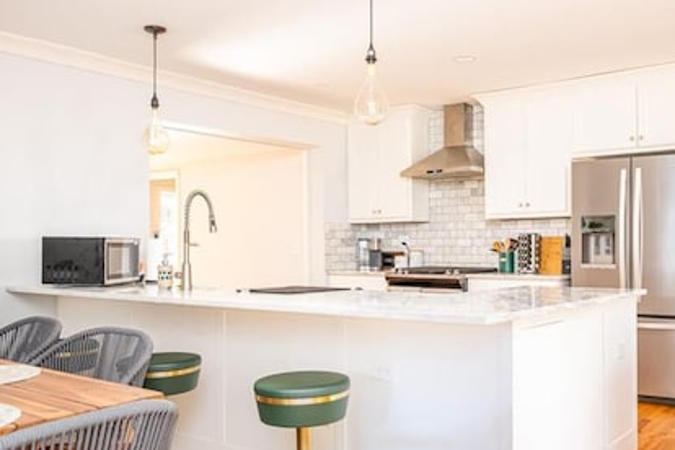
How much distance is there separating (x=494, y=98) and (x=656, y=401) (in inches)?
103

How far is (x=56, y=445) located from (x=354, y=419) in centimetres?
173

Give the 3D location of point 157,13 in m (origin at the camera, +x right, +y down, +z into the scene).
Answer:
(-0.93, -1.10, 3.63)

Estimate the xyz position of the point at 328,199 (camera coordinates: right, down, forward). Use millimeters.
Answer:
(-74, -235, 6300)

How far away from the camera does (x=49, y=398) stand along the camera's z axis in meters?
1.83

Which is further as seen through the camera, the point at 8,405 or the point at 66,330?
the point at 66,330

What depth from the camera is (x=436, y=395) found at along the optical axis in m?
2.56

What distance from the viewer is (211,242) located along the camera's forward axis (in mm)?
7377

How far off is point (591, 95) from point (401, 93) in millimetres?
1510

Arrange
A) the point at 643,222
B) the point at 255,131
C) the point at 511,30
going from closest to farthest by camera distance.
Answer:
1. the point at 511,30
2. the point at 643,222
3. the point at 255,131

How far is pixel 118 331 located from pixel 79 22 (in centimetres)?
204

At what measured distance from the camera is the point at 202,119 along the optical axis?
17.0ft

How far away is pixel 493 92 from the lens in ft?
17.6

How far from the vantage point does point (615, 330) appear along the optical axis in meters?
3.19

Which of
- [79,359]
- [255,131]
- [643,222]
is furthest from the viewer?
[255,131]

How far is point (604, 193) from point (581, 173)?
9.1 inches

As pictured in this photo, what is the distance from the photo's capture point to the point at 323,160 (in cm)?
626

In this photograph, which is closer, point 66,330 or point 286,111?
point 66,330

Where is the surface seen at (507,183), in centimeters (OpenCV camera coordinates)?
(140, -34, 542)

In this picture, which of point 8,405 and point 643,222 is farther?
point 643,222

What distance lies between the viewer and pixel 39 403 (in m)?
1.78

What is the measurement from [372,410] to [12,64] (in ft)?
9.93

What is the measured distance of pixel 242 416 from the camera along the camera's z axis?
10.7ft
